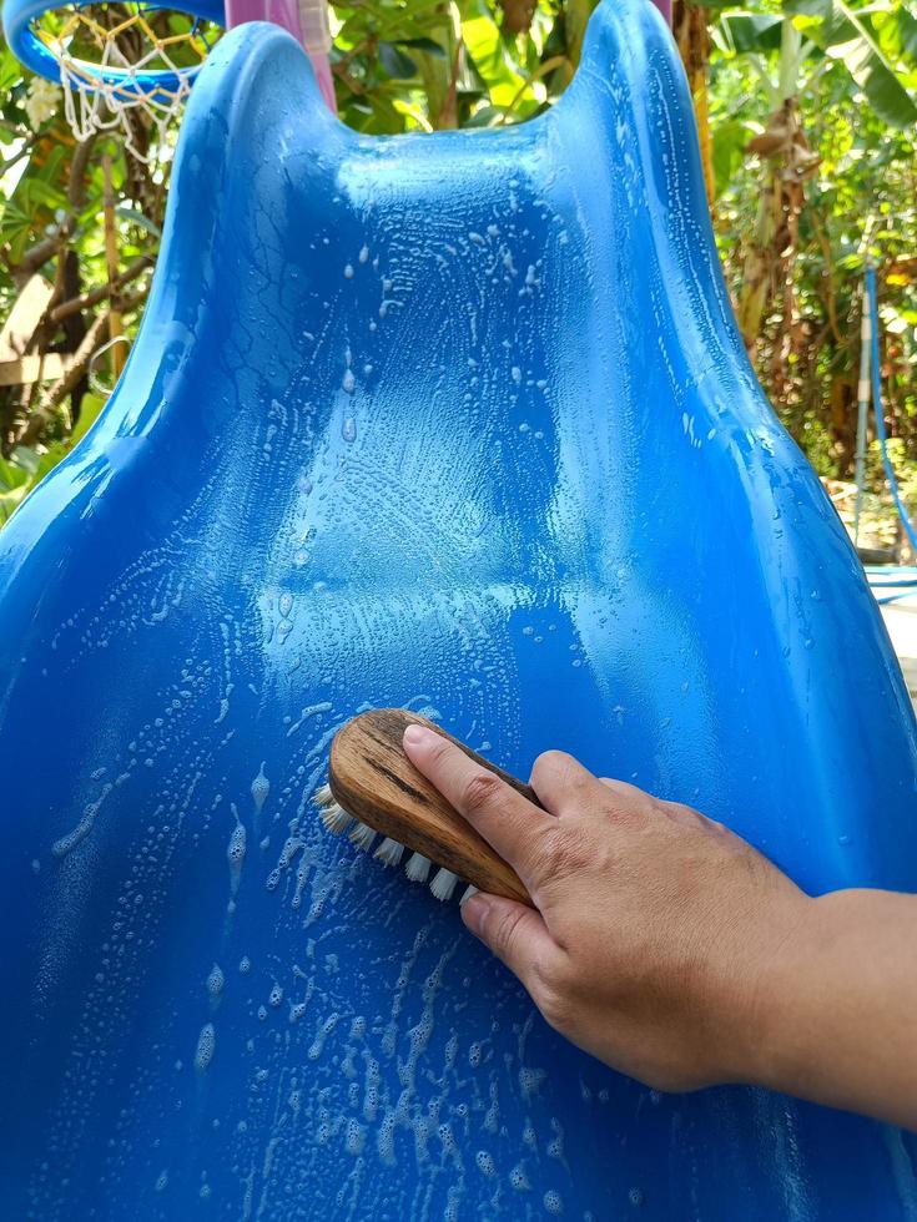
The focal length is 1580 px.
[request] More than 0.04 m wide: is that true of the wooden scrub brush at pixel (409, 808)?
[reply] Yes
